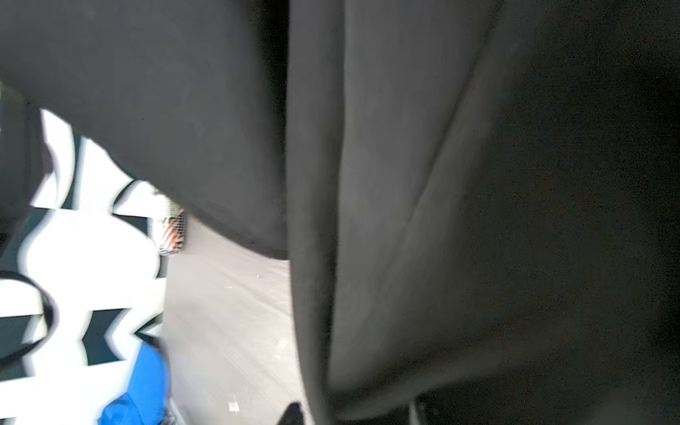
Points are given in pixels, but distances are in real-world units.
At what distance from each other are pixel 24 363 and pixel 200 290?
35.9 cm

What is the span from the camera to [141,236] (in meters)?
0.66

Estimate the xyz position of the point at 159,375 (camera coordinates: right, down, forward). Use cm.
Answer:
(-30.4, 26.1, 56.5)

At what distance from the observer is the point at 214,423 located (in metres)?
0.41

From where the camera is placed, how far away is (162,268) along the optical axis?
0.69 meters

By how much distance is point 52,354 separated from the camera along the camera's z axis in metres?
0.59

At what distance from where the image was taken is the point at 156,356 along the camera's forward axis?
581 mm

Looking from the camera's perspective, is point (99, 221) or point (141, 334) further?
point (141, 334)

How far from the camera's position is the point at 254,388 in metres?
0.34

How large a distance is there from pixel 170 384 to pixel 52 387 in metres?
0.22

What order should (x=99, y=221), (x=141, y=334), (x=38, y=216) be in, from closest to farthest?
(x=38, y=216) < (x=99, y=221) < (x=141, y=334)

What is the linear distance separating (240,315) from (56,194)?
0.43m

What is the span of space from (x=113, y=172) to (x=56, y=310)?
0.24 meters

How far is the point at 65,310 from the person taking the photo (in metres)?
0.60

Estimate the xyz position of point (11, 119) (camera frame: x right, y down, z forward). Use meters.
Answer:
(-0.145, -0.038, 0.157)

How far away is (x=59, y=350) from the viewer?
23.34 inches

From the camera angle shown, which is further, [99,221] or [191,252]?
[99,221]

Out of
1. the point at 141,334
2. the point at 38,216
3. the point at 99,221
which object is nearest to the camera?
the point at 38,216

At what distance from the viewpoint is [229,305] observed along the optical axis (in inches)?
15.87

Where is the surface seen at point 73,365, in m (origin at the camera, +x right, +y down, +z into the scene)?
(-0.475, 0.257, 0.606)

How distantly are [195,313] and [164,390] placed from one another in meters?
0.17

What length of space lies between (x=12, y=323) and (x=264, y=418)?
50.9 cm
